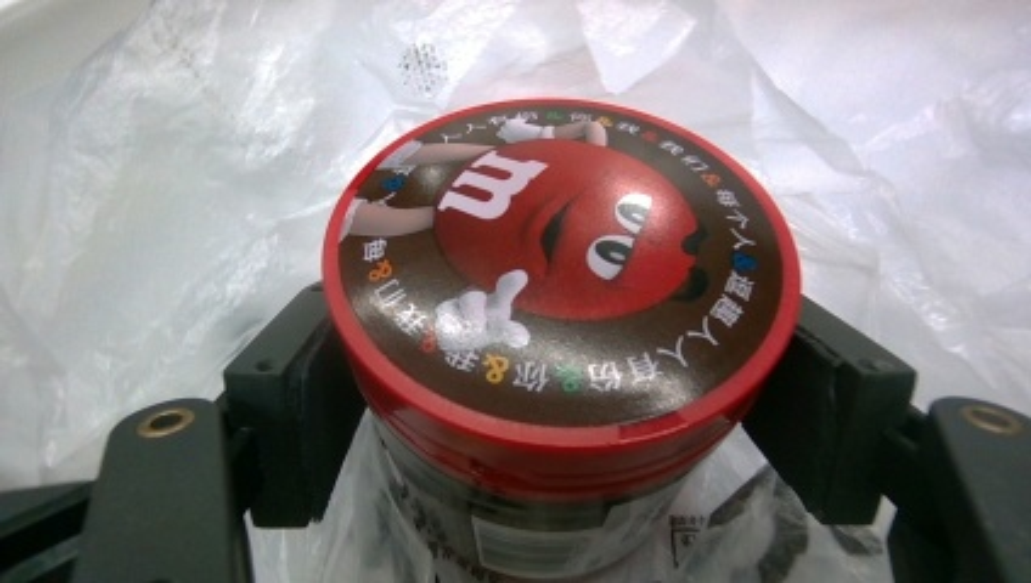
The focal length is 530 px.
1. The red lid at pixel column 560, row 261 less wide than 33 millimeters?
Nope.
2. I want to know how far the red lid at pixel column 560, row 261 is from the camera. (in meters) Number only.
0.073
